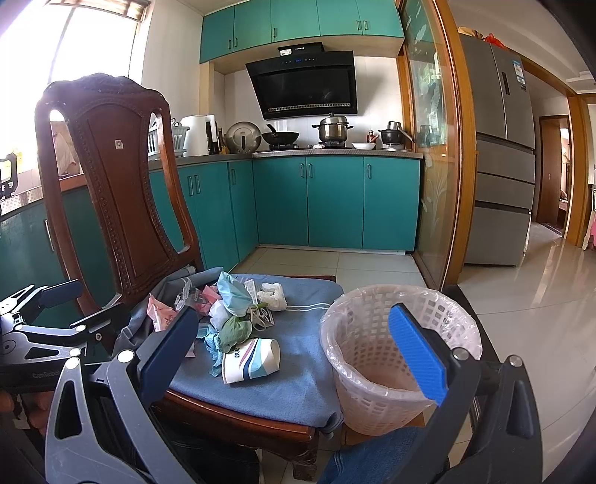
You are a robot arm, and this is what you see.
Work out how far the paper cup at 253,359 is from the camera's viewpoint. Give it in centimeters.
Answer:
30.7
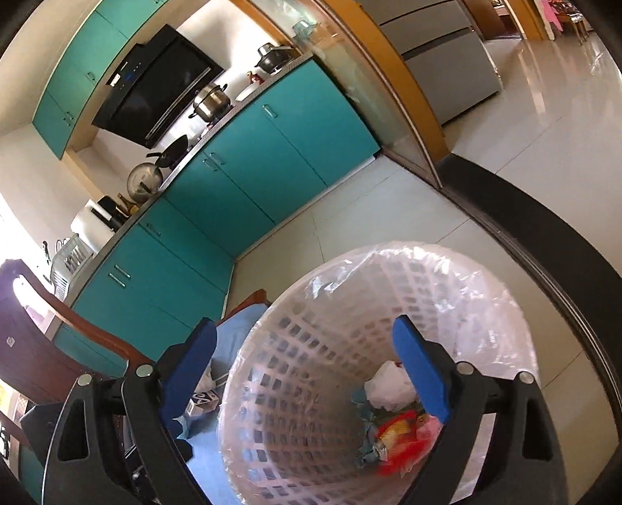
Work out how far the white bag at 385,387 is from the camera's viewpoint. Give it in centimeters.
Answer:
24.9
